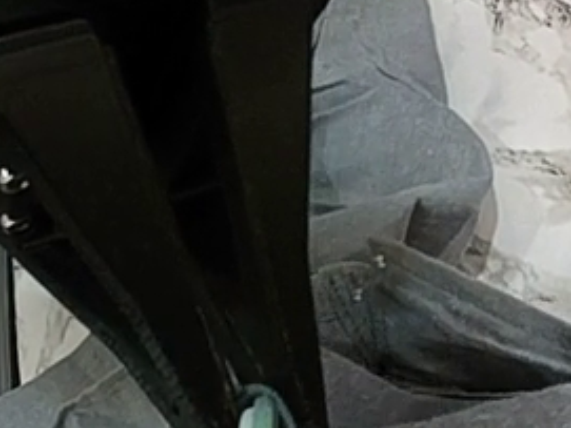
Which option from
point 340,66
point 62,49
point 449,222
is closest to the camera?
point 62,49

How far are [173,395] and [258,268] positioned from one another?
0.025 metres

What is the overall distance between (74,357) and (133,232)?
0.914 feet

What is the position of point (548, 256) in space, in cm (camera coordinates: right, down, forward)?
(11.0, 1.7, 28.6)

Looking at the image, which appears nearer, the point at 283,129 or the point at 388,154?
the point at 283,129

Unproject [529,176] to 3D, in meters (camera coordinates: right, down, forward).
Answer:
(0.111, -0.017, 0.315)

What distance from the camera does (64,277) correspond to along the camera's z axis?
5.28 inches

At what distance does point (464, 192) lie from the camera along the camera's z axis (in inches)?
11.60

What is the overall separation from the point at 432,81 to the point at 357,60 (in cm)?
4.0

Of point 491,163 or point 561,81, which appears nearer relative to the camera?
point 491,163

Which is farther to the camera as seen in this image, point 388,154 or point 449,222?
point 388,154

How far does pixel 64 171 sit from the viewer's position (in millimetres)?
100

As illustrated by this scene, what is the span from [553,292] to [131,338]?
0.201 metres

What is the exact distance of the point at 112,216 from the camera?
0.104 meters

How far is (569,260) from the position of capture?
280 mm

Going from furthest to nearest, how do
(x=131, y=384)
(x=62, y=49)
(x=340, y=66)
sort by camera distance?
1. (x=340, y=66)
2. (x=131, y=384)
3. (x=62, y=49)

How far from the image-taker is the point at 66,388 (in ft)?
1.148

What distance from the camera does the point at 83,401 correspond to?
319 millimetres

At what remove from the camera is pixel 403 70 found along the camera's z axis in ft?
1.149

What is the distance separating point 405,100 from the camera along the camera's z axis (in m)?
0.333

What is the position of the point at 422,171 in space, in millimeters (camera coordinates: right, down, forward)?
(60, -19, 314)
